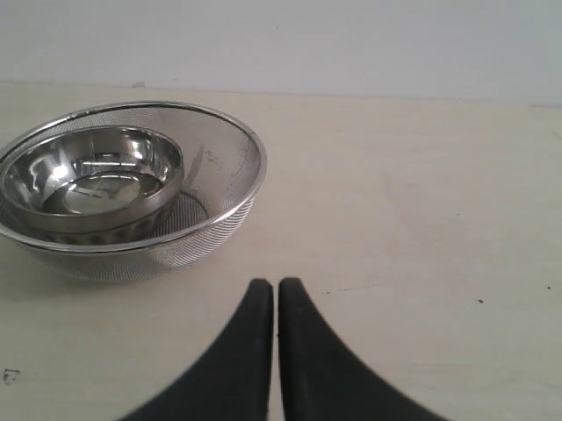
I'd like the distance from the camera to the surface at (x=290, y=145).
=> About 21.1 in.
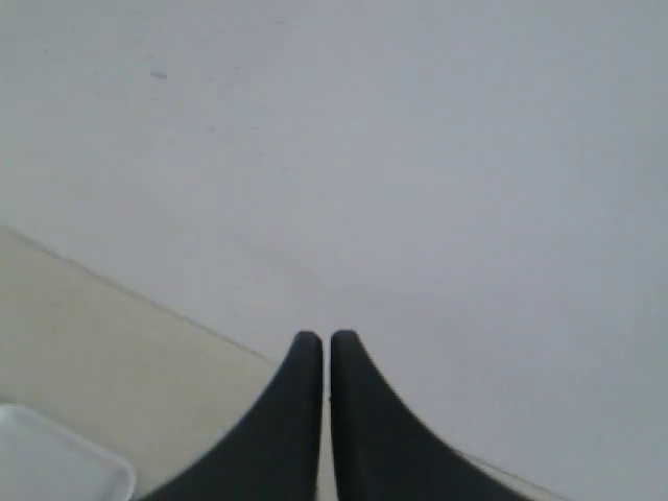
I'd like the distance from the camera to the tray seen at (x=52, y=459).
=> About 20.3 in.
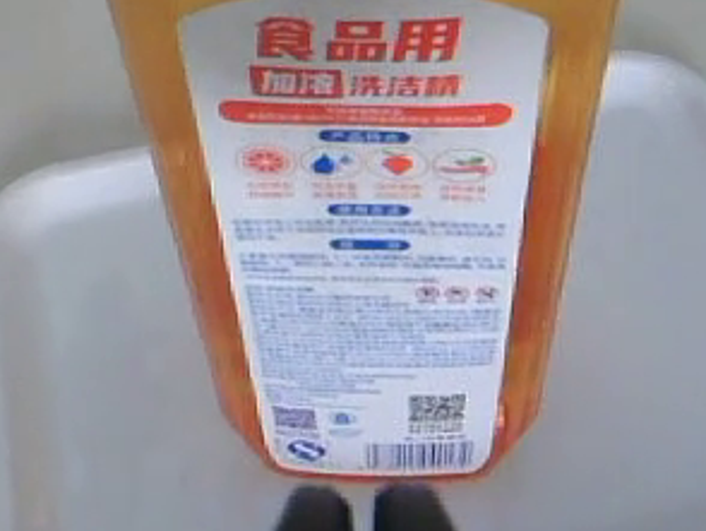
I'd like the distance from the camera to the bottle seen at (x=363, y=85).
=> About 7.7 in.
